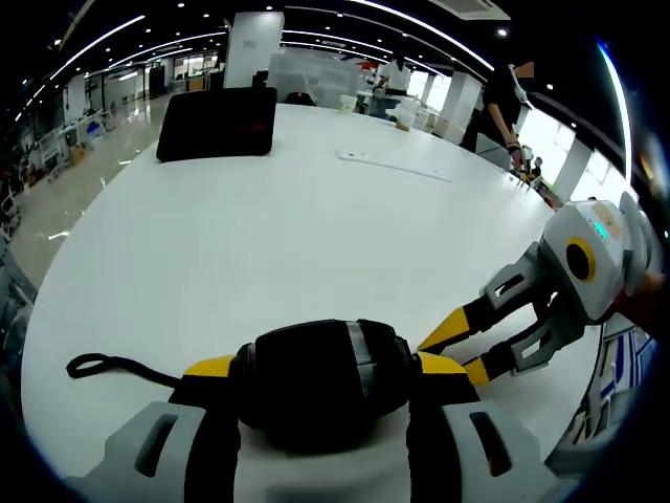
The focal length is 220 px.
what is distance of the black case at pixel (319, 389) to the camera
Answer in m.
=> That's 0.064 m.
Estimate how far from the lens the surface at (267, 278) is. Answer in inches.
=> 7.4 in or so.
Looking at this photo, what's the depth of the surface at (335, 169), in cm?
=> Close to 36.2 cm.
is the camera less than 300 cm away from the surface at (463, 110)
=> Nope.
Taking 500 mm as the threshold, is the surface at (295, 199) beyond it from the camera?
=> Nope.
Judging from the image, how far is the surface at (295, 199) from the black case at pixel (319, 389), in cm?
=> They're about 24.5 cm apart.
